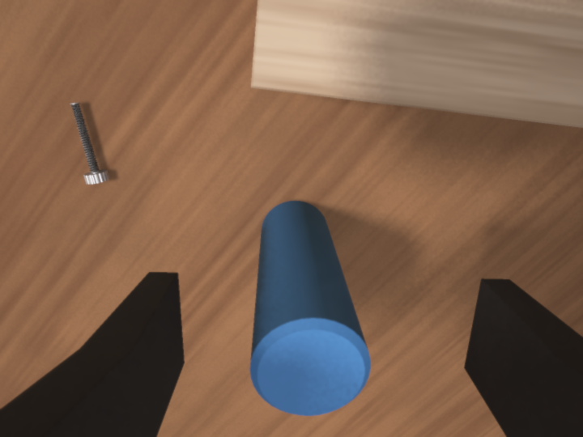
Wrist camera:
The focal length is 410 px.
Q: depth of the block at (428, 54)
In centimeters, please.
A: 8.6 centimeters.
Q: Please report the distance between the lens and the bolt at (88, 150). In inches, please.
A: 5.1 inches.
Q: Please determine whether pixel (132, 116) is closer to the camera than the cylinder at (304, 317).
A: No.
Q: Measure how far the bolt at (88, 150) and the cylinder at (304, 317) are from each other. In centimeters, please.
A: 9.4 centimeters.
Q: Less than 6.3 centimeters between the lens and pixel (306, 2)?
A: No.
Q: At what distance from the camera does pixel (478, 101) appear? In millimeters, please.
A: 90 millimeters.
